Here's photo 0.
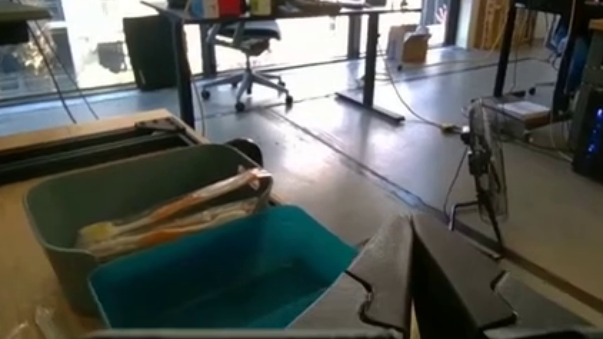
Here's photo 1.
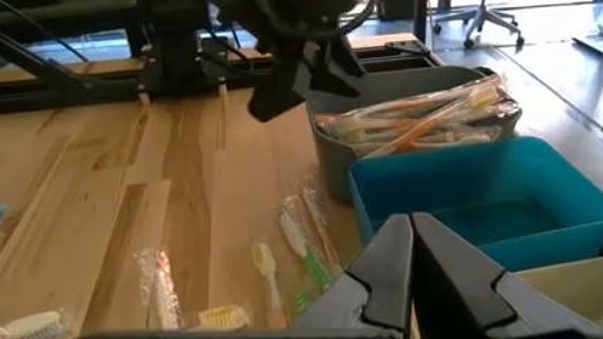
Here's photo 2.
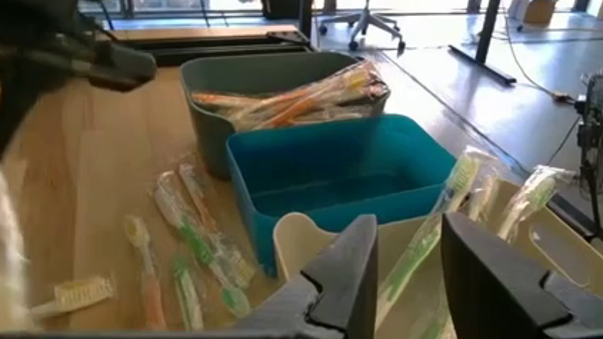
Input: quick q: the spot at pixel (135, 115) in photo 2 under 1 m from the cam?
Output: Yes
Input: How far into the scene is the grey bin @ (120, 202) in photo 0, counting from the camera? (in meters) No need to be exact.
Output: 0.5 m
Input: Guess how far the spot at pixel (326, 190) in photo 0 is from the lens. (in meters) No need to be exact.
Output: 2.3 m
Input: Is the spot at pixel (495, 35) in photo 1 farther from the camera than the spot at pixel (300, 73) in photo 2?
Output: Yes
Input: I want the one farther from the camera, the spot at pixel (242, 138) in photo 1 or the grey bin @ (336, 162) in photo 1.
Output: The spot at pixel (242, 138) in photo 1
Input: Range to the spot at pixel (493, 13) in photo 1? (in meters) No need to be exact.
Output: 3.2 m
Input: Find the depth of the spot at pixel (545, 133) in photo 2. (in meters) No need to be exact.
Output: 2.3 m
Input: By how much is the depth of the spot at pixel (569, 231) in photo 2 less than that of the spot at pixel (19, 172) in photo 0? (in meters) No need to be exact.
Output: 0.4 m
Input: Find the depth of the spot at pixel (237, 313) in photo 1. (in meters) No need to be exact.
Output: 0.3 m
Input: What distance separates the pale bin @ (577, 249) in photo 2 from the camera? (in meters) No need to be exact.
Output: 0.3 m
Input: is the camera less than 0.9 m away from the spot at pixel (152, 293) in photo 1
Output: Yes
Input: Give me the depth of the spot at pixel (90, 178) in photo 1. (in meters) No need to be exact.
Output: 0.5 m
